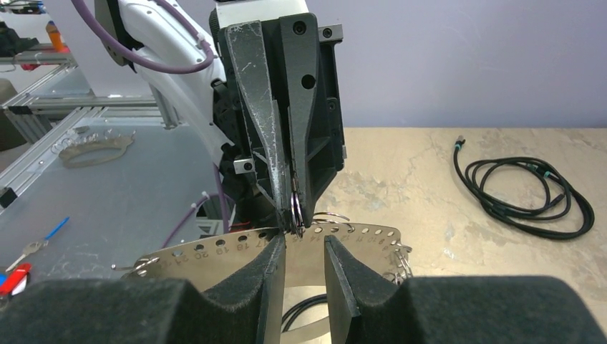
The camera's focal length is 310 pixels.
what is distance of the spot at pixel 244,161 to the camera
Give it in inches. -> 8.6 in.
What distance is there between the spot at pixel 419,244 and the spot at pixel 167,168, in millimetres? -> 488 mm.
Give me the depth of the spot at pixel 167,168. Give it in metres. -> 0.617 m.
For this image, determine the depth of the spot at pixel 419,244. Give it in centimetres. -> 46.9 cm.
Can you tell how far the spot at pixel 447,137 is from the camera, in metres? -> 0.662 m.
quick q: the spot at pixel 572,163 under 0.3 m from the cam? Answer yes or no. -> No.
